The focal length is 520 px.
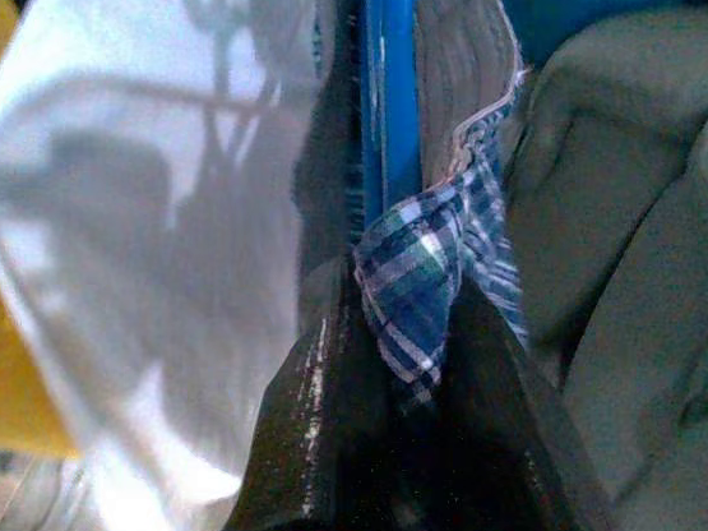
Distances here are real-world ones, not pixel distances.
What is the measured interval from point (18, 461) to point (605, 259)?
880mm

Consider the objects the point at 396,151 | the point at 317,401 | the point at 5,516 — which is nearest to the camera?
the point at 317,401

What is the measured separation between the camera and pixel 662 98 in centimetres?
50.9

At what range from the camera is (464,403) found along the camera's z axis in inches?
2.60

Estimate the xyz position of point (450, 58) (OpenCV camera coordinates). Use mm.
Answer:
(22, -48, 119)

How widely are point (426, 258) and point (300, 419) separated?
1.02 inches

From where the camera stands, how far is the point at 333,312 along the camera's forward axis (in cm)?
7.2

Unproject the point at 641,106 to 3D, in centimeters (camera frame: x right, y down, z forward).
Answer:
(29.4, -16.3, 52.9)

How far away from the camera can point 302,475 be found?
5.8 centimetres

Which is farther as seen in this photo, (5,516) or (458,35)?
(5,516)

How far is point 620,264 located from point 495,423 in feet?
2.104

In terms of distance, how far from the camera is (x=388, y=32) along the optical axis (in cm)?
11.4

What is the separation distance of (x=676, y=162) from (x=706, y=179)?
59mm

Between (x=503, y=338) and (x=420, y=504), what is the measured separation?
2.5 centimetres

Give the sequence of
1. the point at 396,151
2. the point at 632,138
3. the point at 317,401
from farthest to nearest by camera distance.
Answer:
the point at 632,138 > the point at 396,151 > the point at 317,401

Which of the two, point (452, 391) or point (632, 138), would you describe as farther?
point (632, 138)

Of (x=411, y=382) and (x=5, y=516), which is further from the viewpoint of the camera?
(x=5, y=516)

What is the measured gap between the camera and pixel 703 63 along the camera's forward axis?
0.514 meters

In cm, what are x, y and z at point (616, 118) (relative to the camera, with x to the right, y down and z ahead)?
(28.6, -16.1, 56.3)

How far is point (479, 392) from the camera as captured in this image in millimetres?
65

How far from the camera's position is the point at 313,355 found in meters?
0.067

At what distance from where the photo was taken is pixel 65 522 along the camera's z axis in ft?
2.391
